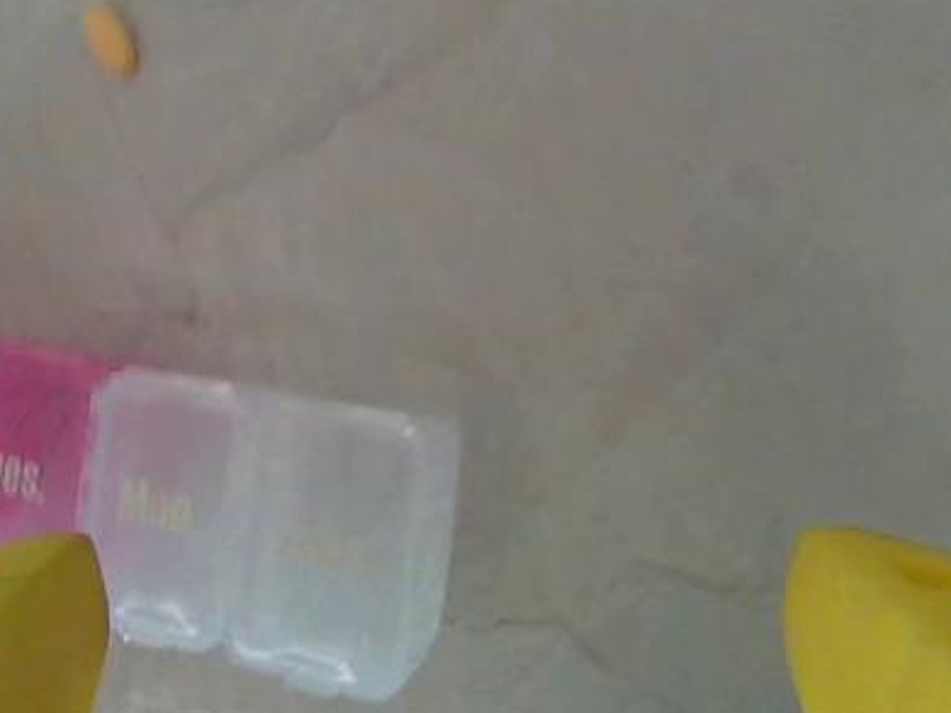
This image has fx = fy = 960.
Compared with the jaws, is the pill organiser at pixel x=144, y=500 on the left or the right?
left
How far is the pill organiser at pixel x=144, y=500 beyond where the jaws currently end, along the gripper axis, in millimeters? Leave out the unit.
48
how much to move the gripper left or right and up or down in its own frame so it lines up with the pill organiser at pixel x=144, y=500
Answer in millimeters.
46 left / 34 down
